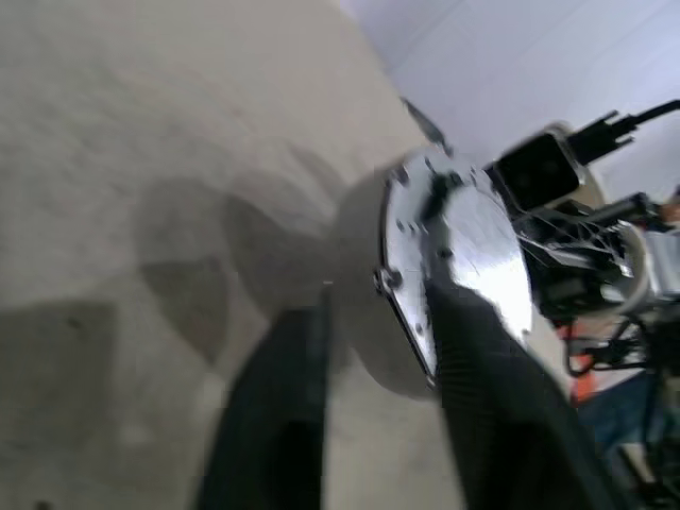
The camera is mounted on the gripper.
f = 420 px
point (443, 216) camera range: 5.7 in
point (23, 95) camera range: 5.9 in
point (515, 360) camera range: 2.7 in
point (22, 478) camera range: 3.6 in
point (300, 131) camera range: 12.6 in
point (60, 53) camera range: 6.9 in
